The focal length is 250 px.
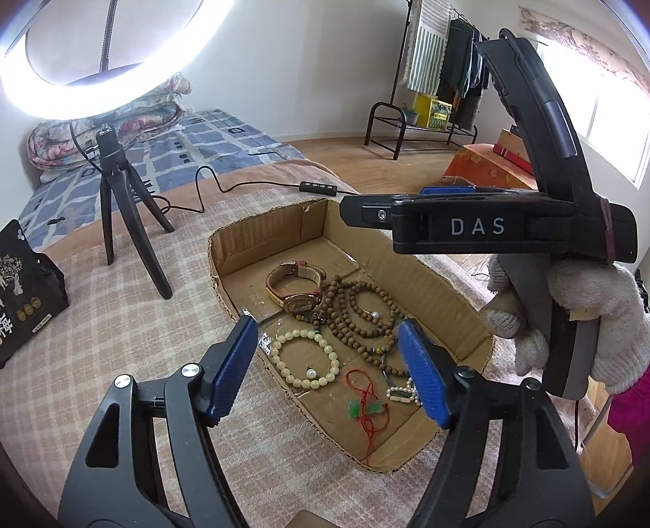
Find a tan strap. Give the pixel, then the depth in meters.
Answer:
[295, 286], 0.273 meters

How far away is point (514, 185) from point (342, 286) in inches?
56.18

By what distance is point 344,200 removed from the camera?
14.6 centimetres

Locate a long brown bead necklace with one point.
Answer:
[362,313]

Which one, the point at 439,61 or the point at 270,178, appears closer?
the point at 270,178

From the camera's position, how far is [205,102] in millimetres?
1149

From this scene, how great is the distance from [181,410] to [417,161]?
2004 millimetres

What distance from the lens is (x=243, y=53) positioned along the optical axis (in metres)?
1.06

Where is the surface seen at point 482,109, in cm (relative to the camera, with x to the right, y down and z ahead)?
(174.1, -162.4, 201.6)

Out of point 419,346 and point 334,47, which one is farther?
point 334,47

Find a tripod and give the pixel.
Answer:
(131, 214)

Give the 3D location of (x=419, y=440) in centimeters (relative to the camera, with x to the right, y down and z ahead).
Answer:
(6.3, 12.5, 12.7)

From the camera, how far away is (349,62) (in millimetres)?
1461

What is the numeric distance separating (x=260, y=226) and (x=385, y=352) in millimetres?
190

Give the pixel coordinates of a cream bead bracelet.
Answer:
[305, 360]

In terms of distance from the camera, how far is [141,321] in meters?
0.21

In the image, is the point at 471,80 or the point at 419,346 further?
the point at 471,80

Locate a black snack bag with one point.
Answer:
(24, 293)

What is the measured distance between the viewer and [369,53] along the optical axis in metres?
1.47

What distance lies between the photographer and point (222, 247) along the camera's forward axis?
25.6 cm

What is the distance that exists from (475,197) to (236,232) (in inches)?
9.30

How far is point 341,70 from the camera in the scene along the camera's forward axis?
1486mm

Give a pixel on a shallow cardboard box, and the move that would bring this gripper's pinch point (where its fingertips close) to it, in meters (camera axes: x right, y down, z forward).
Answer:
(459, 309), offset (0.132, 0.017, 0.087)
